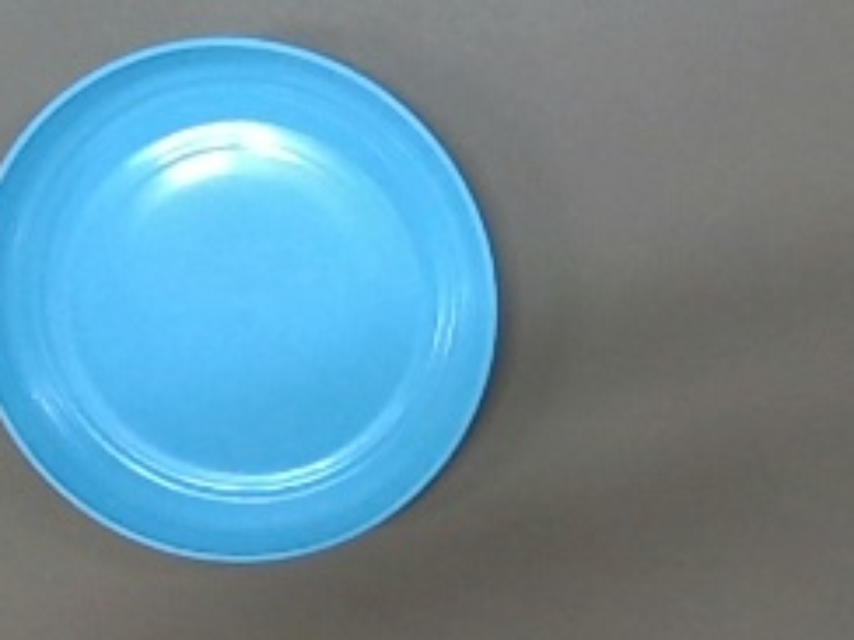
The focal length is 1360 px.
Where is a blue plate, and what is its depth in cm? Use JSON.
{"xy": [236, 267], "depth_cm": 52.0}
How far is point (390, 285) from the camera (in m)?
0.519
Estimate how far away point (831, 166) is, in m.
0.514
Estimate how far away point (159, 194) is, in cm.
51.5
